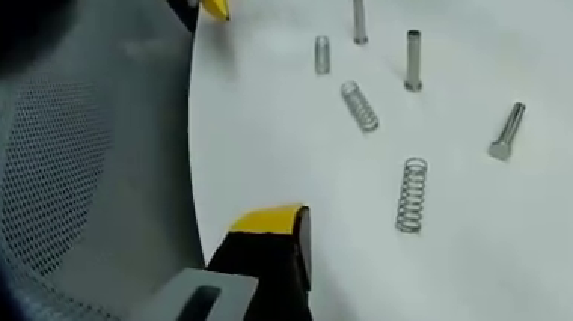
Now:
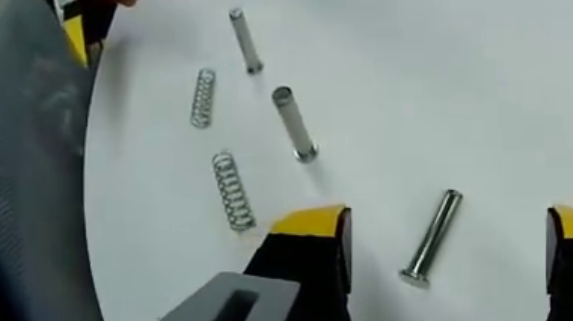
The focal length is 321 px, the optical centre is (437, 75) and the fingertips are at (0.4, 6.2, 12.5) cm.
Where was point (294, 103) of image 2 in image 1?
[419, 43]
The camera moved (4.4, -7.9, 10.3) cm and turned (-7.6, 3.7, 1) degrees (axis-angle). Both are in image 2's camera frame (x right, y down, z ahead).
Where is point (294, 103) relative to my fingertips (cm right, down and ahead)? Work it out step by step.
In image 1: (419, 43)
Lens distortion: small
Corrected for the turn = (419, 43) rotated by (7.6, -3.7, -1) degrees = (396, -1)
Disparity in y = -1 - 103 = -104 px
Pixels from centre = -1 - 75 = -76 px
Depth = (focal length × move down - pixels from centre × move ahead) / disparity = (321 × (-7.9) - (-76) × 10.3) / (-104) = (-2535.9 - (-782.8)) / (-104) = -1753.1 / (-104) = 16.9 cm
Right of the camera ≈ -8.1 cm
Down from the camera ≈ 1.6 cm
Offset = (right, down, depth) - fingertips = (-8.1, 1.6, 16.9) - (0.4, 6.2, 12.5) = (-8.5, -4.6, 4.4) cm
If I closed now, would that point be between the fingertips? no
